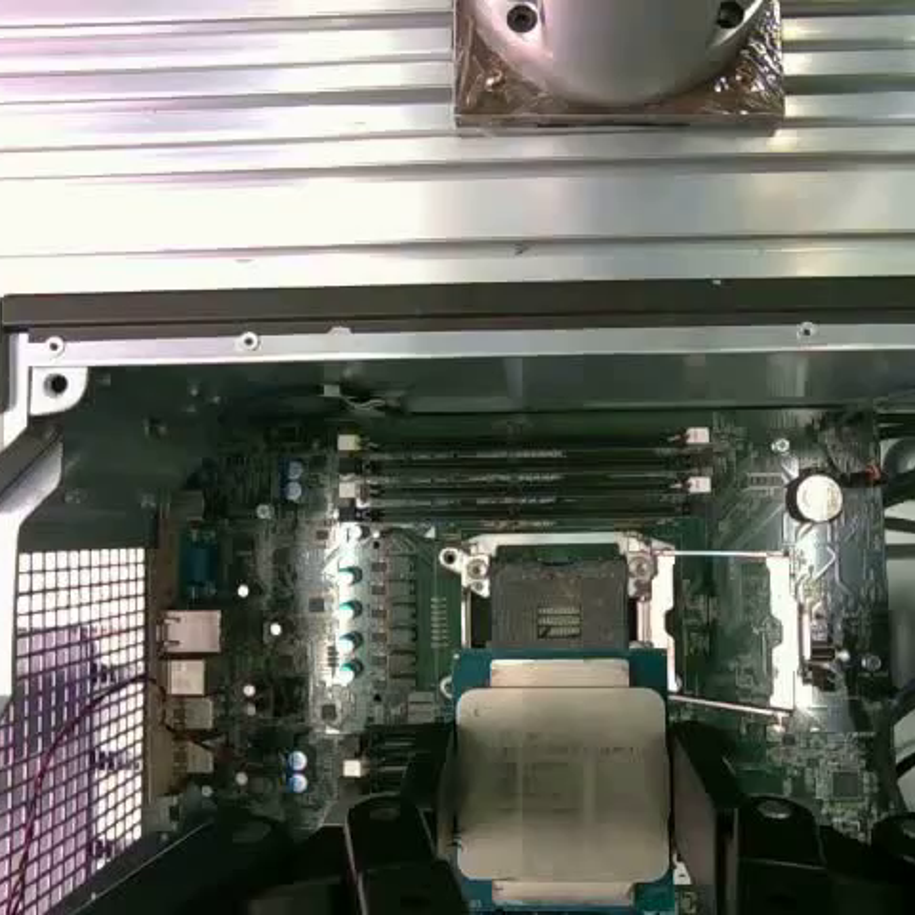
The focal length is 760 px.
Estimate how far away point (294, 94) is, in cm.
37.5
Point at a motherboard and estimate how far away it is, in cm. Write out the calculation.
Location: (345, 551)
Endpoints: (162, 615), (886, 625)
Size in the image = √((886 − 162)² + (625 − 615)²) = 724 px
Actual size ≈ 30.3 cm
Depth = focal length × actual size / size in the image = 760 × 30.3 / 724 = 31.8 cm
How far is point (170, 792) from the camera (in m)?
0.30
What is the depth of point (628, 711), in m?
0.15
